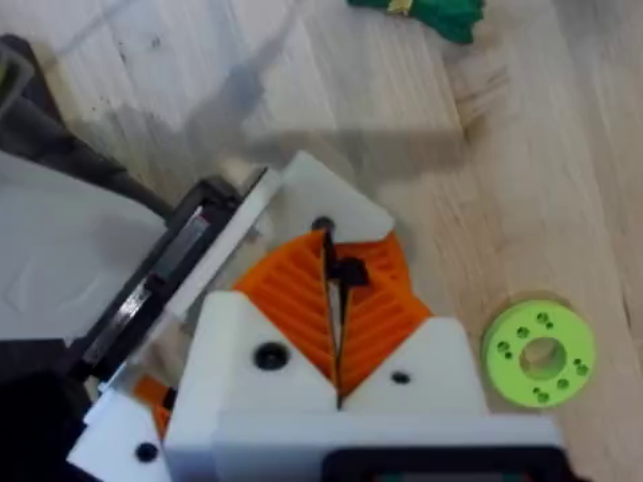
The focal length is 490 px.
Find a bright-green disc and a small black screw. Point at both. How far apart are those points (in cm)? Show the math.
Bright-green disc: pixel (539, 382), depth ≈ 39.4 cm
Small black screw: pixel (271, 354), depth ≈ 12.8 cm
Gap in the image plane ≈ 20.4 cm
Depth gap = 39.4 - 12.8 = 26.6 cm
Straight-line distance = √(gap in the image plane² + depth gap²) = √(20.4² + 26.6²) = 33.5 cm
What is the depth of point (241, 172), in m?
0.380
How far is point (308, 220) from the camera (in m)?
0.211
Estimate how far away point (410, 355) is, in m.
0.129
